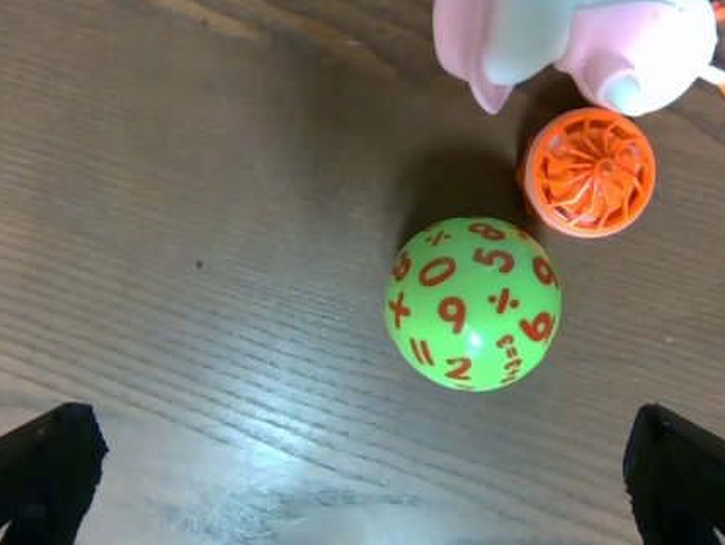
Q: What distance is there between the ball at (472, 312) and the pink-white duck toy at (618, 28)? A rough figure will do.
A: 11 cm
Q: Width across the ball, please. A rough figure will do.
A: 6 cm
